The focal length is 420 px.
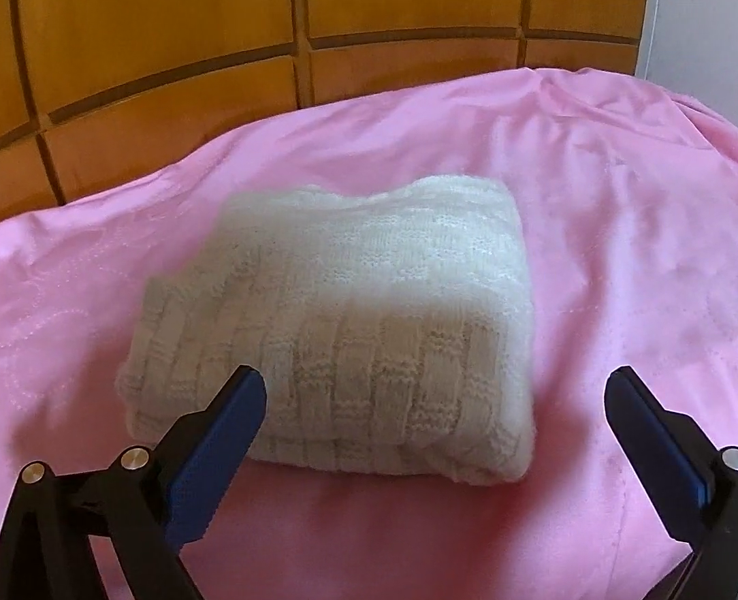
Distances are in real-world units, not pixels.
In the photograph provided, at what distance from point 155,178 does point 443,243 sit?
0.406m

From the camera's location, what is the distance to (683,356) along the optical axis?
0.242m

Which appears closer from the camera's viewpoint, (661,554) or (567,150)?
(661,554)

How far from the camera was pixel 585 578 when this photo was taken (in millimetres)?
161

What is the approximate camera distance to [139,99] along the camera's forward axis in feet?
1.380

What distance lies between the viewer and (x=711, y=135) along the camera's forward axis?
466 mm

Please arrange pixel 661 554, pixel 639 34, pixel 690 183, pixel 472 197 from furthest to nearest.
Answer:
1. pixel 639 34
2. pixel 690 183
3. pixel 472 197
4. pixel 661 554

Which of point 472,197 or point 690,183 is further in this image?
point 690,183

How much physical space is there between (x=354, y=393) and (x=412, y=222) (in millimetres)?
123

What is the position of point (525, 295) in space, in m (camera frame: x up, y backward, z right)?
(0.002, -0.229, 0.089)

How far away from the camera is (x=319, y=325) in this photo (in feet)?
0.623

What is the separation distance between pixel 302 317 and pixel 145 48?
422 millimetres

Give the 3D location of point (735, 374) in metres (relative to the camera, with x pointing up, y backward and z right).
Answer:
(-0.065, -0.223, 0.267)

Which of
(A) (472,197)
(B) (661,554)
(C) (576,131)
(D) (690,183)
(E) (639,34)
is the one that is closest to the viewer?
(B) (661,554)

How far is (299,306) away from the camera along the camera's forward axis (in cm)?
20.4

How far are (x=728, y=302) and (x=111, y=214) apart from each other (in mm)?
660

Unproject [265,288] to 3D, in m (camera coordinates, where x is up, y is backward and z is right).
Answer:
(0.005, -0.223, -0.055)

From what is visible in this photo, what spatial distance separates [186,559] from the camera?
0.181 m

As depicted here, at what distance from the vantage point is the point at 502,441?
0.167m

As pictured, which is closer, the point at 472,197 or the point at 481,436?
the point at 481,436

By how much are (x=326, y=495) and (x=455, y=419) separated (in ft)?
0.314

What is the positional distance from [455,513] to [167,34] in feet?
1.757

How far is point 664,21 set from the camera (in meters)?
0.559
